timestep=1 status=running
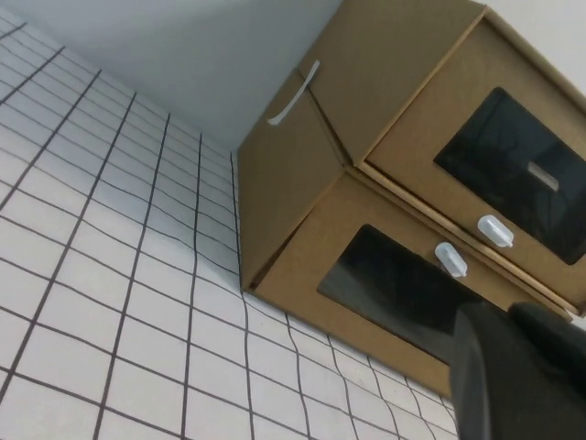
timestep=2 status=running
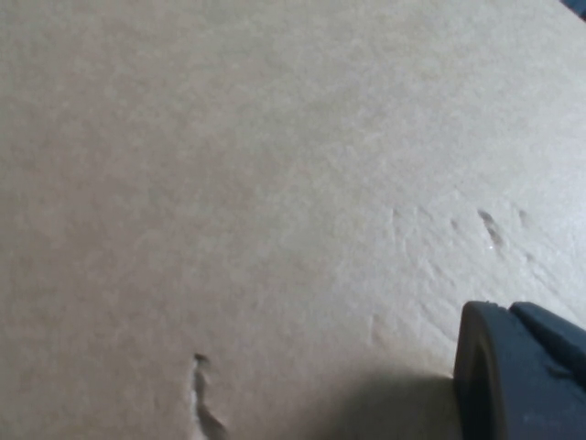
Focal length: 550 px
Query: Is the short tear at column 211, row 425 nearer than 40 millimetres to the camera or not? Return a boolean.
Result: False
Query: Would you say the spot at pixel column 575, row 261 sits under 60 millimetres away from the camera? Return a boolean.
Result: False
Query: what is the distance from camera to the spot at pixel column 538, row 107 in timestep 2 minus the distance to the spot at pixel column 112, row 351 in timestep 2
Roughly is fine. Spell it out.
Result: Ninety-nine millimetres
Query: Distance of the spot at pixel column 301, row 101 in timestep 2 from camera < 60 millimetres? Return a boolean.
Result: False
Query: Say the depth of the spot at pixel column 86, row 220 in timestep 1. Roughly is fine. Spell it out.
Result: Three hundred forty-two millimetres
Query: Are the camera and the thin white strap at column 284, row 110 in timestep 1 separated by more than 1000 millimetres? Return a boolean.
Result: False
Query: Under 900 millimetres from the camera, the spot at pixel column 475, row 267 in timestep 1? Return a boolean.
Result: True
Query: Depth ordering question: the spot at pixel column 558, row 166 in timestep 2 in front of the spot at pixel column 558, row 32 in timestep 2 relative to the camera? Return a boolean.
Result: True
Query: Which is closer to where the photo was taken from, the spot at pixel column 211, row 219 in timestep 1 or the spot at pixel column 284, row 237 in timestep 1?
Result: The spot at pixel column 284, row 237 in timestep 1
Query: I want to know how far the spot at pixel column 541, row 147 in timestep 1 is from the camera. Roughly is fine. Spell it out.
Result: Three hundred sixty-six millimetres
